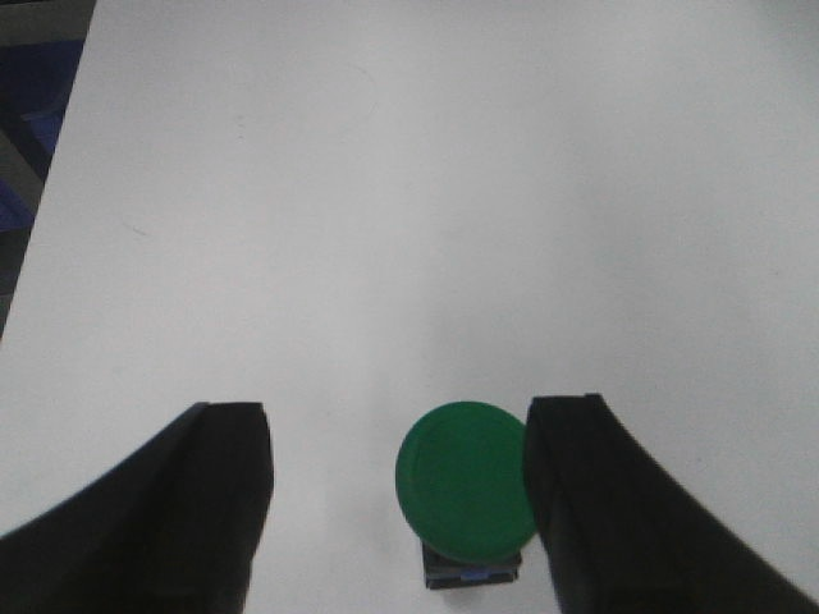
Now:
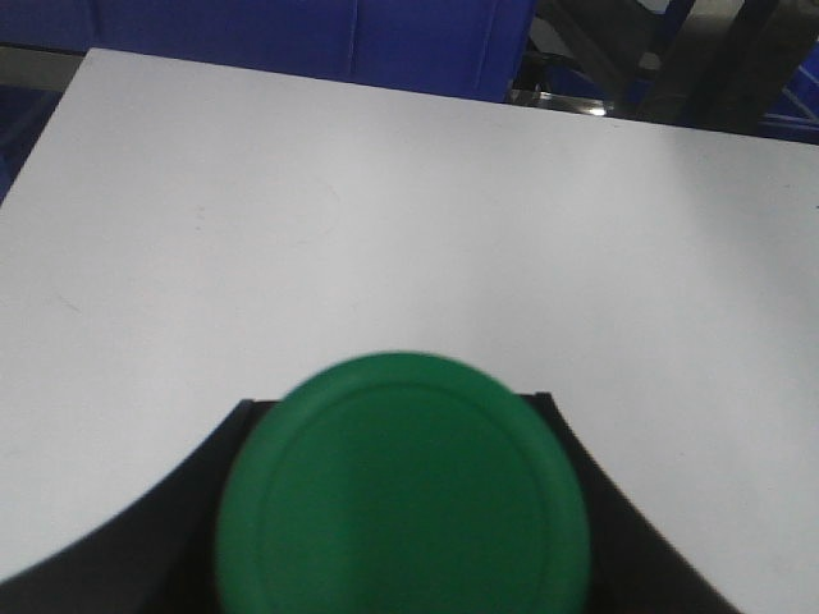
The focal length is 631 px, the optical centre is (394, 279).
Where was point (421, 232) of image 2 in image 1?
[465, 98]
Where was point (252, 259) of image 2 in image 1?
[298, 157]
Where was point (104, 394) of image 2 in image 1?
[185, 306]
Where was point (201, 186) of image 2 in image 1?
[236, 95]
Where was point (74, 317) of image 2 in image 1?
[143, 242]
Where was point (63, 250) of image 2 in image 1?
[119, 181]
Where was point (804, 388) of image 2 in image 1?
out of view
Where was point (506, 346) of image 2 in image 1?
[571, 197]
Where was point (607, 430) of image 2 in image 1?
[690, 263]
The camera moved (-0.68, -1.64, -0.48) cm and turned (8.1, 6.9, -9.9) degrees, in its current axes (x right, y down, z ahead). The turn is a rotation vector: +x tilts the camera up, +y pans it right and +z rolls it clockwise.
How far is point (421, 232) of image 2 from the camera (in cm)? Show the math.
Match in image 1: (465, 98)
Lens distortion: small
Without the rotation = (465, 98) rotated by (-8.1, -6.9, 9.9) degrees = (409, 200)
Disparity in y = 200 - 232 = -32 px
Pixels from centre = 200 - 279 = -79 px
Depth = (focal length * move down - pixels from centre * move ahead) / disparity = (631 * (-1.64) - (-79) * (-0.48)) / (-32) = (-1034.84 - 37.92) / (-32) = -1072.76 / (-32) = 33.5 cm
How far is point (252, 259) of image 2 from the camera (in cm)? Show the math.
Match in image 1: (298, 157)
Lens distortion: small
Without the rotation = (298, 157) rotated by (-8.1, -6.9, 9.9) degrees = (236, 224)
Disparity in y = 224 - 259 = -35 px
Pixels from centre = 224 - 279 = -55 px
Depth = (focal length * move down - pixels from centre * move ahead) / disparity = (631 * (-1.64) - (-55) * (-0.48)) / (-35) = (-1034.84 - 26.4) / (-35) = -1061.24 / (-35) = 30.3 cm
